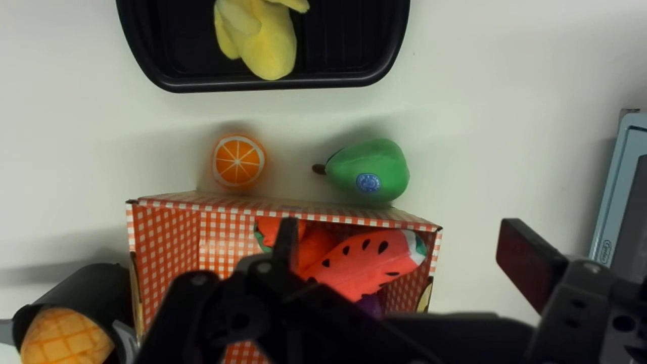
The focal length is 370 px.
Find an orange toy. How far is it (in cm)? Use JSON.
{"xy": [238, 162], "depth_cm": 35.5}
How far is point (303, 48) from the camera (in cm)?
36.4
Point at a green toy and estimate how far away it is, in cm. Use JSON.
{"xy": [371, 169], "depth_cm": 34.1}
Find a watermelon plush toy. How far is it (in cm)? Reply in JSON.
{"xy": [371, 253], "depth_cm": 31.0}
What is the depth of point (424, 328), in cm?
9.1
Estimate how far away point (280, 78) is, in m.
0.33
